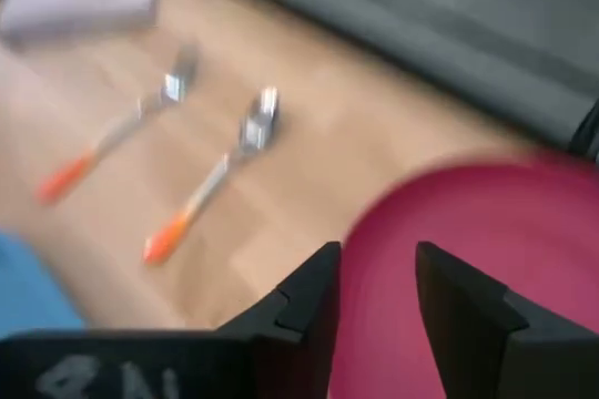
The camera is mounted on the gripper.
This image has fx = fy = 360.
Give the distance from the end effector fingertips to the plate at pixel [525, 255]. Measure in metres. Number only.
0.192

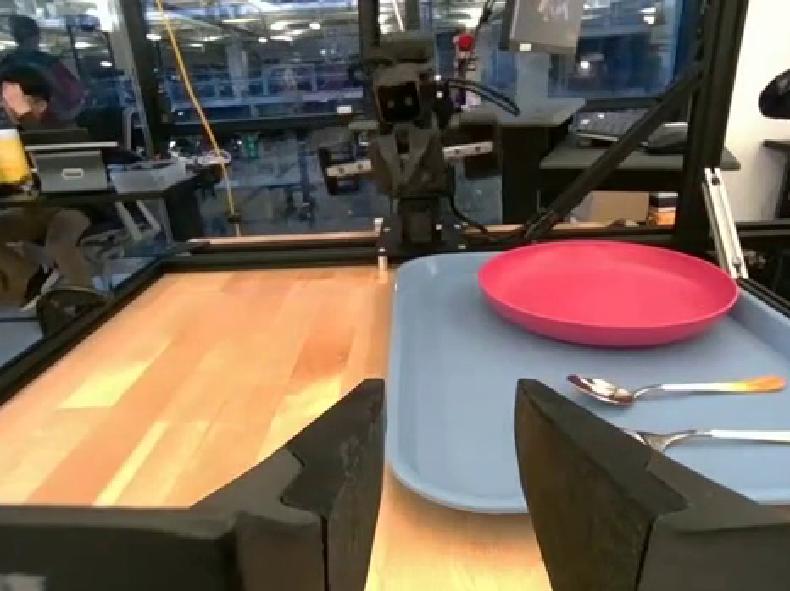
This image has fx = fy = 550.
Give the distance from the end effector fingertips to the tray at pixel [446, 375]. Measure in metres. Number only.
0.360

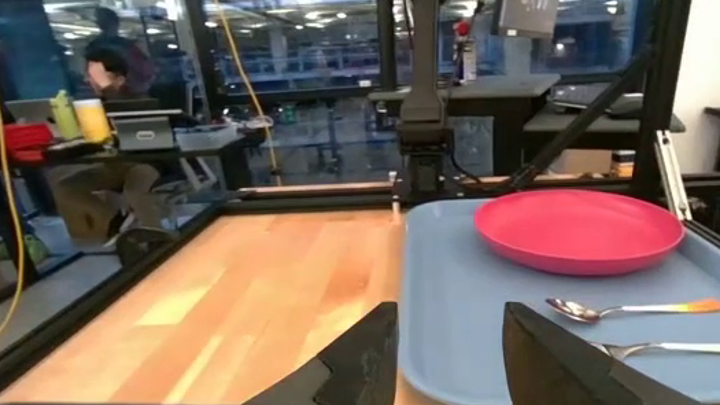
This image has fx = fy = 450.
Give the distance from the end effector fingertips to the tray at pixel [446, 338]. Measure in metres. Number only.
0.298

